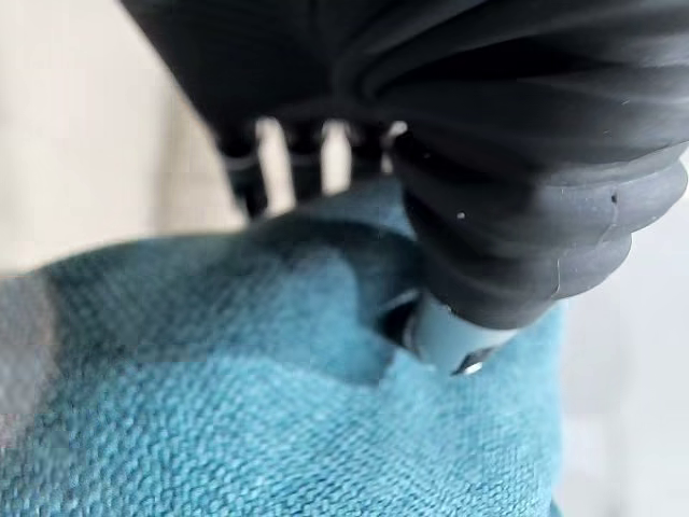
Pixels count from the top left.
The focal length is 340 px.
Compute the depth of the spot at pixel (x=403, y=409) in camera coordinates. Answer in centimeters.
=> Approximately 10 cm.
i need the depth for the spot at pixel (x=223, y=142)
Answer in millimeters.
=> The camera is 111 mm from the spot at pixel (x=223, y=142).
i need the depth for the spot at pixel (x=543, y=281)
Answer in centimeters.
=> Estimated at 7 cm.
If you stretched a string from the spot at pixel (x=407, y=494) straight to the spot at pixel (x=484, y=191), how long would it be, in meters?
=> I get 0.08 m.
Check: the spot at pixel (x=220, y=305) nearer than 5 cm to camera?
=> no
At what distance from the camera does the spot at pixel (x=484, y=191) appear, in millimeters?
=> Looks like 65 mm.
